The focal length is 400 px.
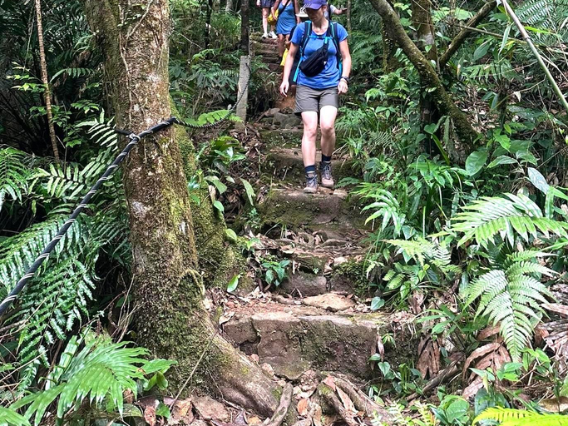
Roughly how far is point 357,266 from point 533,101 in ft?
6.89

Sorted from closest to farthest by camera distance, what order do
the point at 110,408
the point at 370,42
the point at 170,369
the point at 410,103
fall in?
the point at 110,408 < the point at 170,369 < the point at 410,103 < the point at 370,42

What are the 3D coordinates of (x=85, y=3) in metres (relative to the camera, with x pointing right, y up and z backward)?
(-1.52, 1.60, -3.12)

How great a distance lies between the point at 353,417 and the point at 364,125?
11.4 feet

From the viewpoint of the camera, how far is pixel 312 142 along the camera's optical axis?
4.21 m

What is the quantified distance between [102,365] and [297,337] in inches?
53.0

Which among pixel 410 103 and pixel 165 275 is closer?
pixel 165 275

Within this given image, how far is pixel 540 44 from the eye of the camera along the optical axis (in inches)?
107

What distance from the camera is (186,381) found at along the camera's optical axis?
7.88ft

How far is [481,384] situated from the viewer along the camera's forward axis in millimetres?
2054

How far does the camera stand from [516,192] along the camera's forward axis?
296 cm

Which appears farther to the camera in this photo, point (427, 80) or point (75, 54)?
point (75, 54)

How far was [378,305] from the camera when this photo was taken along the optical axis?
117 inches

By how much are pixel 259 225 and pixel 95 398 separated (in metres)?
2.18

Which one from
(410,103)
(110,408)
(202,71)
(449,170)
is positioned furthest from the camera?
(202,71)

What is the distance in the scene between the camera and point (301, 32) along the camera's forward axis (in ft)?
13.9

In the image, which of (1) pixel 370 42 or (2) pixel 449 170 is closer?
(2) pixel 449 170

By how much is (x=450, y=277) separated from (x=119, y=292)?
2356 millimetres

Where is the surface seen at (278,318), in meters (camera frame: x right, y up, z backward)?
(-0.04, -0.75, -2.89)

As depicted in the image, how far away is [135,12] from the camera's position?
8.01 ft

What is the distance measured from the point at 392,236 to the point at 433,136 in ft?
3.05

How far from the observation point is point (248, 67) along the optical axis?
18.6ft

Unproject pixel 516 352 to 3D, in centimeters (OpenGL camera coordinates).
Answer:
(101, -61, -174)
